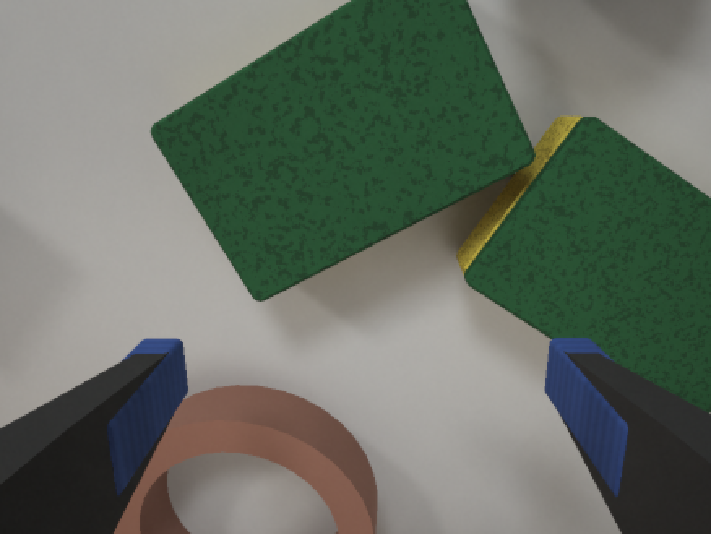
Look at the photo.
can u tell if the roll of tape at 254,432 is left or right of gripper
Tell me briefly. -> Left for the roll of tape at 254,432.
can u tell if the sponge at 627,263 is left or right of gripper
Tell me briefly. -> Right for the sponge at 627,263.
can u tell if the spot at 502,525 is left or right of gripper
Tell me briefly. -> Right for the spot at 502,525.
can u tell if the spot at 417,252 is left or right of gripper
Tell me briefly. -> Right for the spot at 417,252.
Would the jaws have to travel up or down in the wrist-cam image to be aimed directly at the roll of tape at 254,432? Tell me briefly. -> Down.
